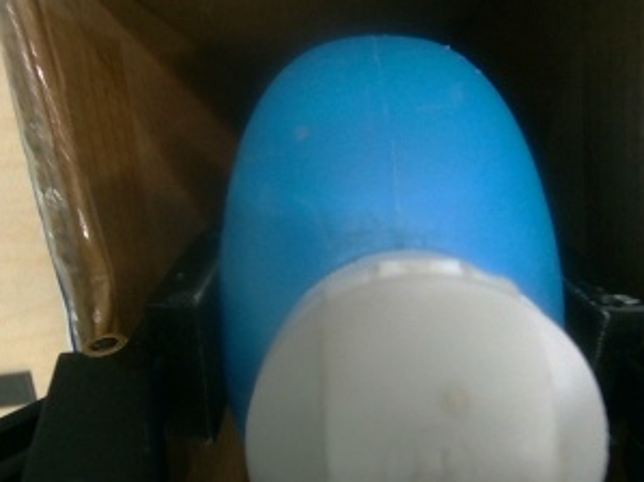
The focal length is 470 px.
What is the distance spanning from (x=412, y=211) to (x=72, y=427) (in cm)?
5.8

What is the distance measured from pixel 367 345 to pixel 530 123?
8.9cm

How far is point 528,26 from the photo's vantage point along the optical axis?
11.6 cm

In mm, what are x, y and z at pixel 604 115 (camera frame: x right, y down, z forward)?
(53, -24, 87)

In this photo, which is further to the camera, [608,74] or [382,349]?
[608,74]

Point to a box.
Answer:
(117, 145)

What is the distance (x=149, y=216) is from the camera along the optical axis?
9.8cm

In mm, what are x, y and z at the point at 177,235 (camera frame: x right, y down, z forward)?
(-29, -1, 93)

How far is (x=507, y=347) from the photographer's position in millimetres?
60

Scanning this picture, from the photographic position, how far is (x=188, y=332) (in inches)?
3.11

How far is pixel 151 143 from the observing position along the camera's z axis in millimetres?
105

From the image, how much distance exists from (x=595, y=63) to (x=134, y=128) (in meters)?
0.092

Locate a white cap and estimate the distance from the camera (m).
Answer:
(425, 379), 0.058 m

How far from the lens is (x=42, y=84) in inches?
2.84

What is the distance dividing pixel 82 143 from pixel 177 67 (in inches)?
1.96

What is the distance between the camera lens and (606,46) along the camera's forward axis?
8.3cm

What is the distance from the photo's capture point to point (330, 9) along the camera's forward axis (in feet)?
0.411

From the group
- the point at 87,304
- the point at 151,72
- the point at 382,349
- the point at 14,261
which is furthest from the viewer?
the point at 14,261

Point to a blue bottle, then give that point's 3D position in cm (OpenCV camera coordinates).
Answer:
(388, 186), at (1.1, -0.9, 7.6)

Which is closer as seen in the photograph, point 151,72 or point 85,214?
point 85,214
